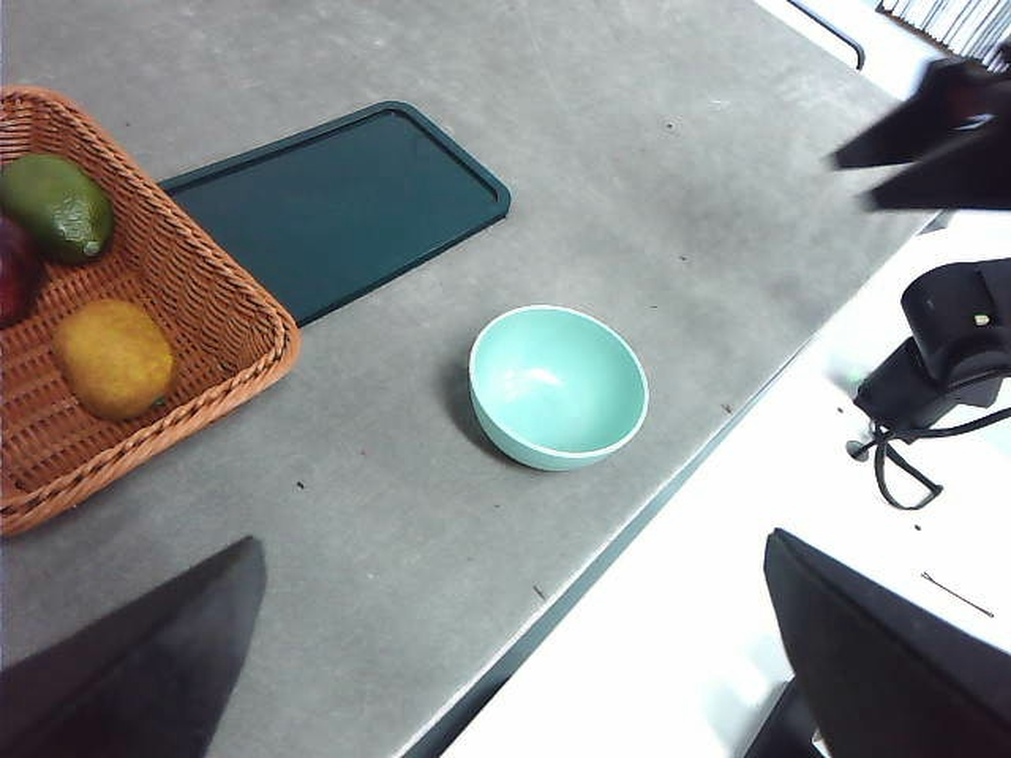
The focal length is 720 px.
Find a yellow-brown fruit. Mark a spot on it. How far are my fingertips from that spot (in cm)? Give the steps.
Where the fingertips would meet: pixel (523, 552), depth ≈ 12.3 cm
Yellow-brown fruit: pixel (111, 356), depth ≈ 39.3 cm
Ahead = object depth - fingertip depth = 39.3 - 12.3 = 27.0 cm
Right of the fingertips ≈ -22.2 cm
Down from the fingertips ≈ -4.3 cm
Straight-line distance = √(ahead² + right² + down²) = √(27.0² + (-22.2)² + (-4.3)²) = 35.2 cm
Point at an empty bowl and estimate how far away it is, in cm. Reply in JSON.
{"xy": [556, 389], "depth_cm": 51.5}
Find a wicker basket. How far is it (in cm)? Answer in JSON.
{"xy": [239, 316], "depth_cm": 43.5}
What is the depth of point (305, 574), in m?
0.41
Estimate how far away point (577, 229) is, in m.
0.63
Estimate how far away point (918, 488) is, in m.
0.54
